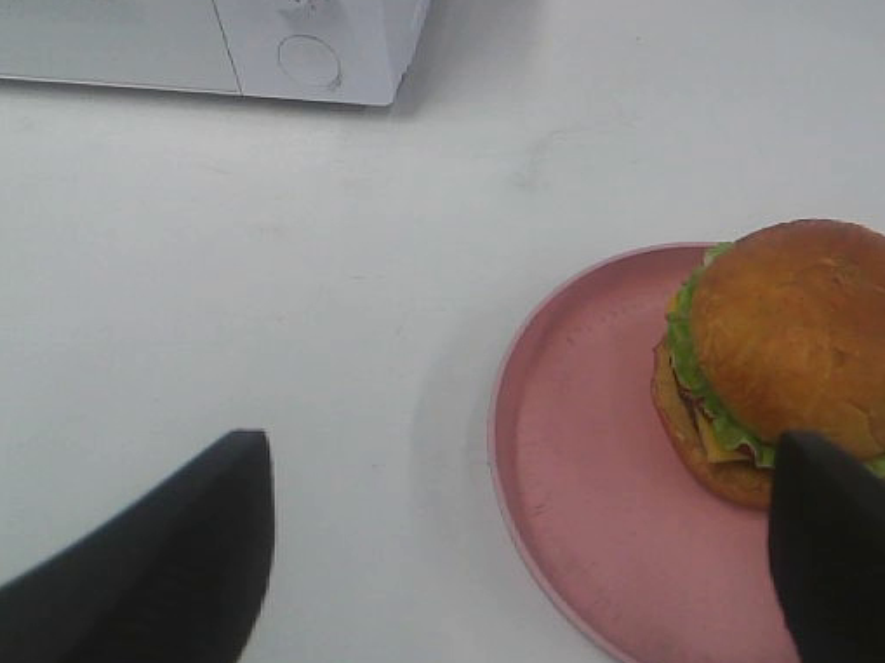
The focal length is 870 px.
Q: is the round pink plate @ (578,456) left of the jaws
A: No.
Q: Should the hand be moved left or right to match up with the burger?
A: Right.
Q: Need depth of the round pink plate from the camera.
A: Around 15.3 inches.
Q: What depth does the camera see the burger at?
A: Around 12.2 inches.
